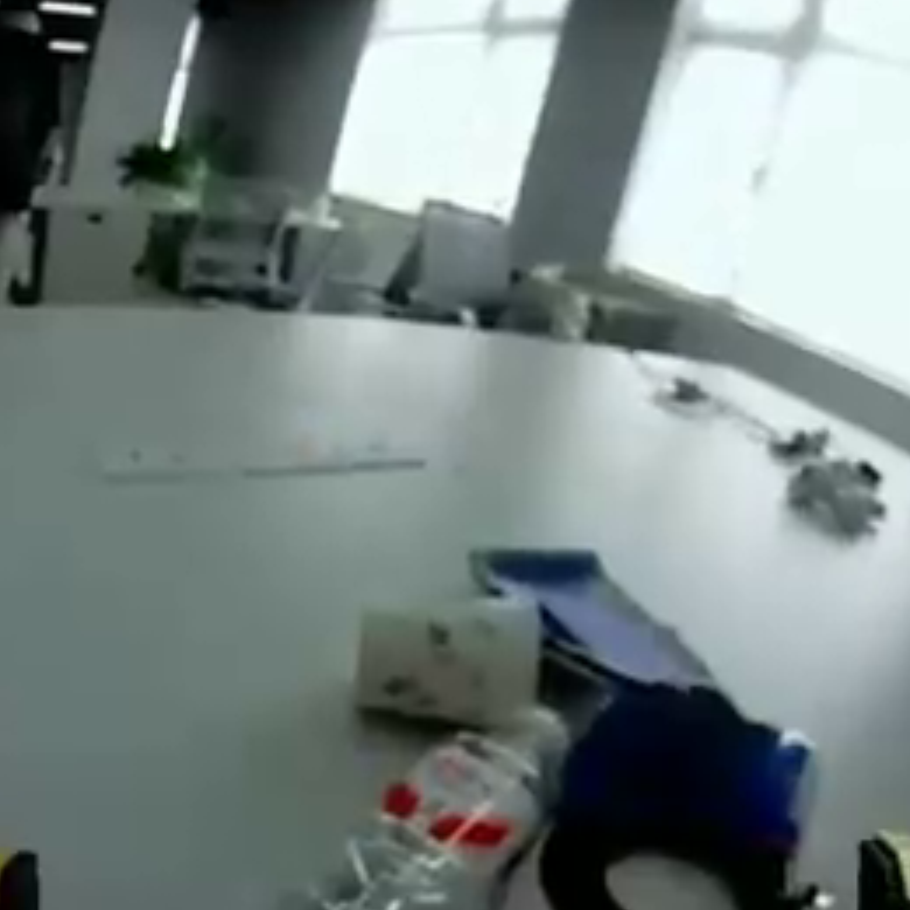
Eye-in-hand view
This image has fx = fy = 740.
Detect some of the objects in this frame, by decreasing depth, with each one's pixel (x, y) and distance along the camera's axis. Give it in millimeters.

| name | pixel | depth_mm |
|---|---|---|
| green potted plant | [148, 166] | 3115 |
| office chair | [236, 239] | 3102 |
| office chair | [460, 271] | 2475 |
| blue plastic object | [589, 617] | 472 |
| white paper cup | [474, 663] | 334 |
| blue plastic object | [656, 757] | 328 |

